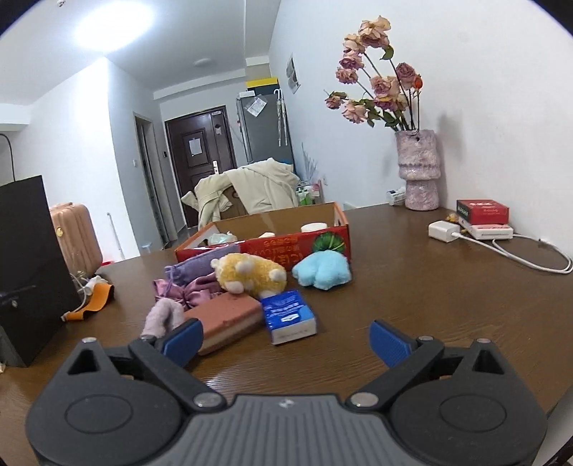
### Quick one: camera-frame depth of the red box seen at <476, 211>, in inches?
17.6 in

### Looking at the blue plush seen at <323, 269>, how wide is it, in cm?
8.2 cm

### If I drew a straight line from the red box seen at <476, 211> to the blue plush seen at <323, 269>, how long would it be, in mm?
361 mm

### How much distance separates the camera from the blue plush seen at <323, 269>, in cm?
39.3 cm

